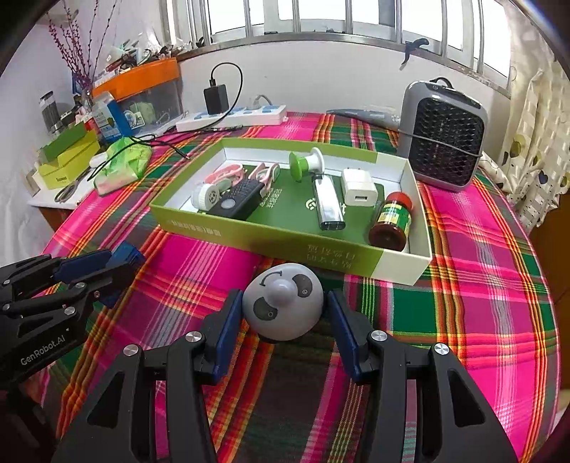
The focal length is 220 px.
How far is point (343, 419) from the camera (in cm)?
9.1
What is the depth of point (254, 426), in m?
0.09
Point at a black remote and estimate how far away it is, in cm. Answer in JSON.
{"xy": [240, 201], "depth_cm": 18.5}
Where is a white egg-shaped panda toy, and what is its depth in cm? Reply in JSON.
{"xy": [281, 302], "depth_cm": 10.4}
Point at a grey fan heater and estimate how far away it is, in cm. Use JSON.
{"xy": [442, 126], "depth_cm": 17.3}
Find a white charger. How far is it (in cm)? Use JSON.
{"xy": [359, 188], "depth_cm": 19.5}
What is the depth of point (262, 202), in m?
0.22
